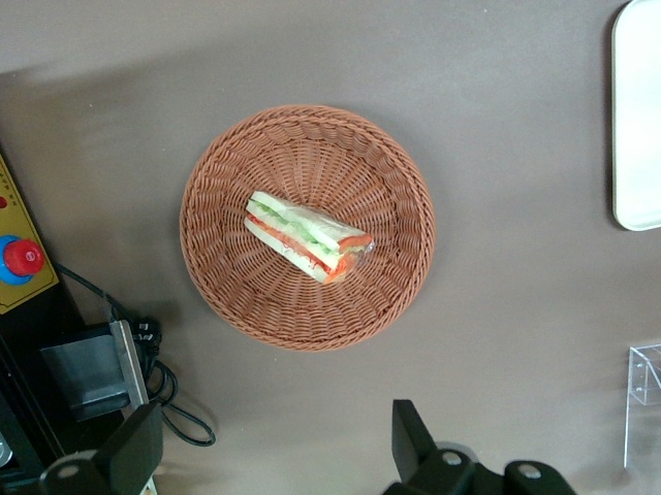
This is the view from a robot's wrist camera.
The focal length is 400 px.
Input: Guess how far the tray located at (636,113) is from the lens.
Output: Approx. 18.1 inches.
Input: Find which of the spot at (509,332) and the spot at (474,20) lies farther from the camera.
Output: The spot at (509,332).
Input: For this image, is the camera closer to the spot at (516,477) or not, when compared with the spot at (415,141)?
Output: Yes.
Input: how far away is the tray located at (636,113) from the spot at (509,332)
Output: Approx. 12.1 inches.
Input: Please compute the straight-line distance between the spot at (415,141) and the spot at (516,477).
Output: Approx. 16.9 inches.
